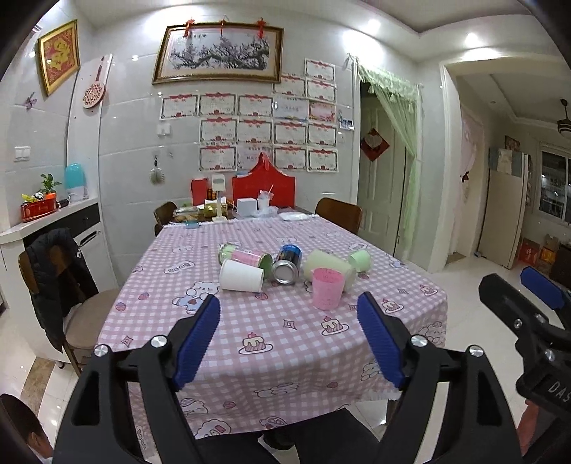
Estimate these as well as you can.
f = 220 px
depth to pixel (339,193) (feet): 6.0
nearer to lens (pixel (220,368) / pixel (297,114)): pixel (220,368)
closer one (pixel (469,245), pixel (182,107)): pixel (182,107)
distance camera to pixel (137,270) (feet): 1.7
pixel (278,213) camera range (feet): 3.9
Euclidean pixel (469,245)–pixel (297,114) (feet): 10.0
